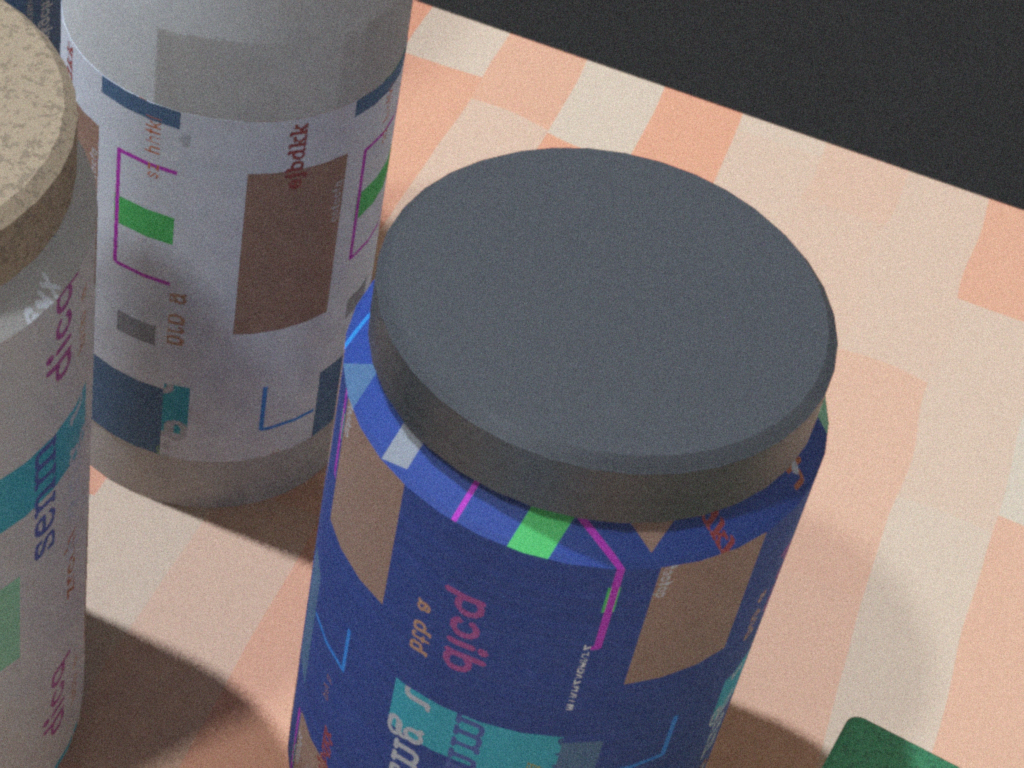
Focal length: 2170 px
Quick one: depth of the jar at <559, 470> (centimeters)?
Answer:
32.2 cm or so.
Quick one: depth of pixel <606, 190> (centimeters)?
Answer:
36.3 cm or so.
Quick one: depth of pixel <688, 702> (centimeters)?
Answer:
36.9 cm or so.
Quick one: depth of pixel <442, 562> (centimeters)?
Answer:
34.1 cm or so.
